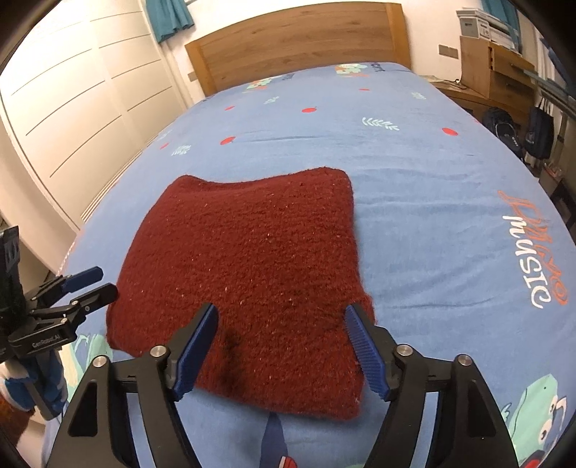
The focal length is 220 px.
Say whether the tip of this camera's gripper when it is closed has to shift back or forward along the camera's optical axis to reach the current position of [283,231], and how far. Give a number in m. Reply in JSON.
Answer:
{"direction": "forward", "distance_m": 0.033}

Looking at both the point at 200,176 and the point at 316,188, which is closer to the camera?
the point at 316,188

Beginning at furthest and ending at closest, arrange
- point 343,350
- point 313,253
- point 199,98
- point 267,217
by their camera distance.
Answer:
point 199,98 > point 267,217 > point 313,253 > point 343,350

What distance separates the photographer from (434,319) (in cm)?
16.0

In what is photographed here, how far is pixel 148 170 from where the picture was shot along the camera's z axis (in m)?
0.590

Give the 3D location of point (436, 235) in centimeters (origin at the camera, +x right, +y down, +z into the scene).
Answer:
(17.5, -1.2, 21.3)

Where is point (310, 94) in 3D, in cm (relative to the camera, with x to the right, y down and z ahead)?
(9.7, -54.8, 66.8)

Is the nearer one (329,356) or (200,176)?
(329,356)

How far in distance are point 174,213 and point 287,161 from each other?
23.3cm

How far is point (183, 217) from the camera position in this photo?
212 millimetres

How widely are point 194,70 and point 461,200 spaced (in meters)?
1.909

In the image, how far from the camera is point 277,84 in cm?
95.0

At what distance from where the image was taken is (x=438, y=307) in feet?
0.544

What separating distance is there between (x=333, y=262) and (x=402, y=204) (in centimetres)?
18.1

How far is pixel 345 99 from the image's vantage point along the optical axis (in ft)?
1.888

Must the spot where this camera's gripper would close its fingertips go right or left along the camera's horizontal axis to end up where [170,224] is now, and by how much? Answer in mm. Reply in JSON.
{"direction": "left", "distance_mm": 120}

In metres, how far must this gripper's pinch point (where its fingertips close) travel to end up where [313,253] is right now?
0.039

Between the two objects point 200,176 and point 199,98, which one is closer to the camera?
point 200,176

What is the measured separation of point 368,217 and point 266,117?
1.644 ft

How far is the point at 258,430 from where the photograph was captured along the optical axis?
0.137 metres

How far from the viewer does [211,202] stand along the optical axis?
8.49 inches

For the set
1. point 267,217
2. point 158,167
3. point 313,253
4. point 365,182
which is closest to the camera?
point 313,253

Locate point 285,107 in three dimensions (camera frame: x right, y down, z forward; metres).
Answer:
(0.005, -0.446, 0.615)

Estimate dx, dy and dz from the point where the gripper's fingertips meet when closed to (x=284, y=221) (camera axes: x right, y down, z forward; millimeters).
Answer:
(-1, -55, 40)

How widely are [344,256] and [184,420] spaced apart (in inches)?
8.31

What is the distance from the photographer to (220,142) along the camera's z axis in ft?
1.745

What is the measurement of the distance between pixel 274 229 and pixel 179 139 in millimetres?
753
